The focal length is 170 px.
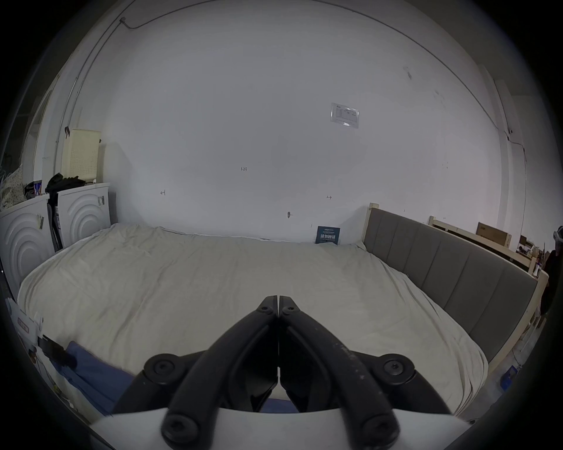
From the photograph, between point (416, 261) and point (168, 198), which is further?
point (168, 198)

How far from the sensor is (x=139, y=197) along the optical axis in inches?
41.38

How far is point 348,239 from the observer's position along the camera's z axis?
1226 millimetres

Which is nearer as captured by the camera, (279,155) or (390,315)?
(390,315)

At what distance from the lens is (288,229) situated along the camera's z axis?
118.0 cm

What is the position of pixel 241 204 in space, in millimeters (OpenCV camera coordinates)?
(-279, -142, 1121)

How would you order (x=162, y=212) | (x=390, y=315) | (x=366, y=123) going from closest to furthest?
(x=390, y=315), (x=366, y=123), (x=162, y=212)

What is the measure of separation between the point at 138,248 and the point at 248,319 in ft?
3.130

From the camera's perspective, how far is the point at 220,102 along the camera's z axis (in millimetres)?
921

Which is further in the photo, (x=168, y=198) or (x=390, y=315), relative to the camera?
(x=168, y=198)

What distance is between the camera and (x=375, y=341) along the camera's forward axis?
0.350 m

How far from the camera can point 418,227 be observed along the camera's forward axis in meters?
0.621

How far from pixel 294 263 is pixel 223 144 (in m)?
0.892

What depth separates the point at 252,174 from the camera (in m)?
1.076

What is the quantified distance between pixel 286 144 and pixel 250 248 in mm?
717

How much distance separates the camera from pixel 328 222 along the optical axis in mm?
1187

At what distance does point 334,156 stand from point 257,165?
538 millimetres

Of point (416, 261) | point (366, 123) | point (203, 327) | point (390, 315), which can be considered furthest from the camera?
point (366, 123)

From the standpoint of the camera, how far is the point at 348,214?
1181 mm

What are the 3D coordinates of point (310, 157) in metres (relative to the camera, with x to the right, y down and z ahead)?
(0.198, -0.463, 1.068)

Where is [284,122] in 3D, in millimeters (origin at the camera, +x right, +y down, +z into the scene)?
(20, -702, 995)

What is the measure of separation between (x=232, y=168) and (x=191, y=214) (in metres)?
0.453

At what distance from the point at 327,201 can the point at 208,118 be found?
3.443 ft
